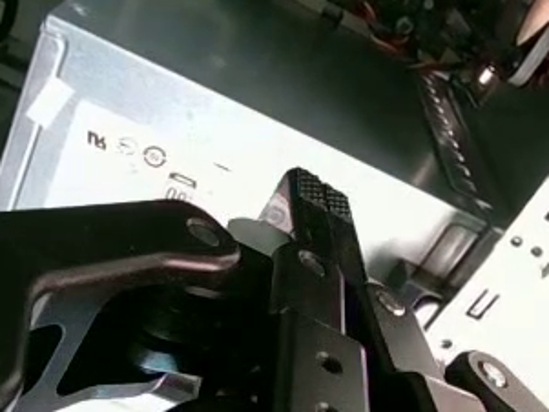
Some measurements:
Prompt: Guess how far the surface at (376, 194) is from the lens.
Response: 0.215 meters

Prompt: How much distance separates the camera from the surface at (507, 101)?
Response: 0.276 meters

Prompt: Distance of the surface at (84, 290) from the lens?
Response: 0.092 meters

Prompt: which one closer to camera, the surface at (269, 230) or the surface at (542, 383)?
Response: the surface at (269, 230)

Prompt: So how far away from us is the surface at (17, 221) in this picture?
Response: 0.094 meters

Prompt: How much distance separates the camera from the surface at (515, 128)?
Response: 0.260 meters

